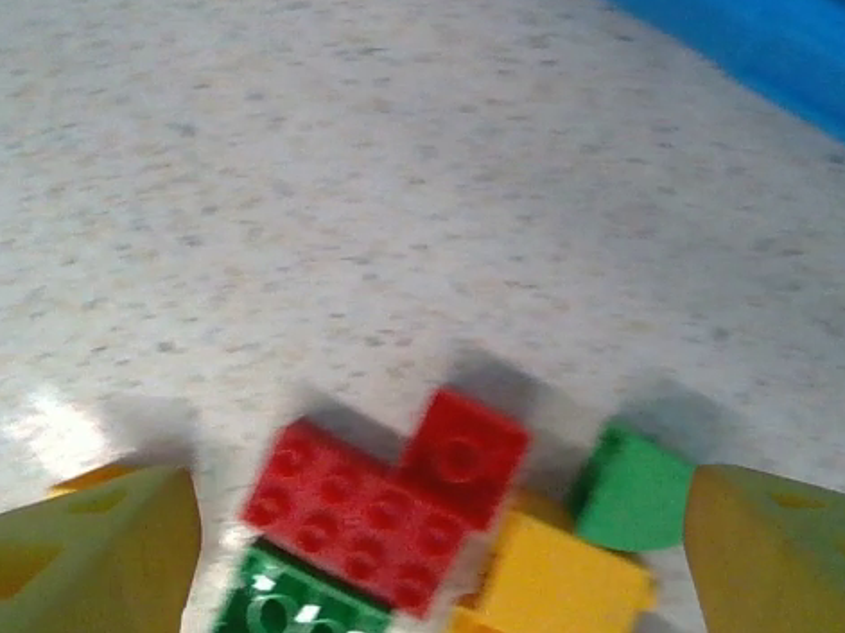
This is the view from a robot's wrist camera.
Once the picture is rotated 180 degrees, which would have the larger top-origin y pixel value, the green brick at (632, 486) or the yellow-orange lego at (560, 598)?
the green brick
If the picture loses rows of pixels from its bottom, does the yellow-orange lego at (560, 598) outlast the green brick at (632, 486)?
no
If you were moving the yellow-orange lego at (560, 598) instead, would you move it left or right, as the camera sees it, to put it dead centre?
left
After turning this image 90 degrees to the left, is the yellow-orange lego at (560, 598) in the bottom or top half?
top
